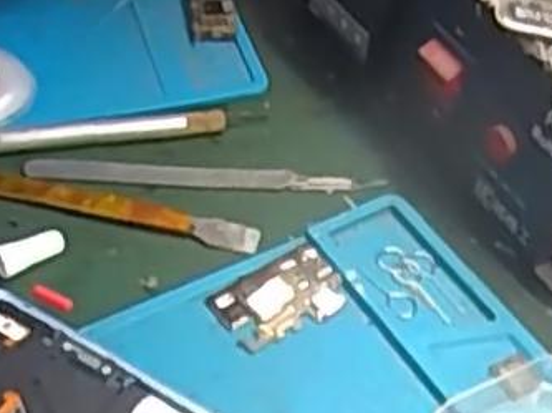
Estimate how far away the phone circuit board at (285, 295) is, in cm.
35.6
